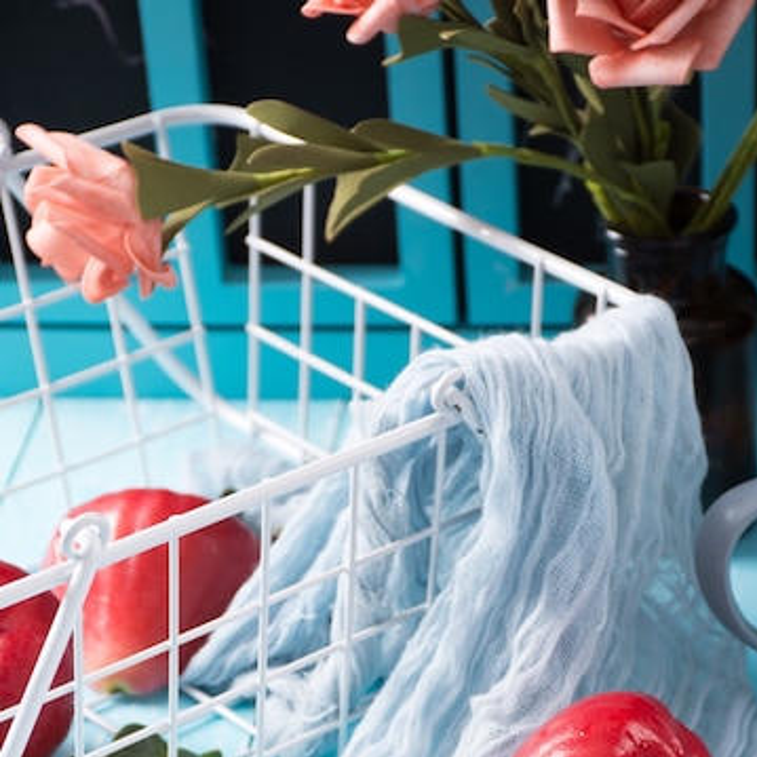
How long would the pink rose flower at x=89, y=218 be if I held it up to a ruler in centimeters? 6.2 centimeters
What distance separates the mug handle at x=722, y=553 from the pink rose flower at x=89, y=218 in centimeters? 22.2 centimeters
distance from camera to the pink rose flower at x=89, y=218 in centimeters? 101.4 centimeters
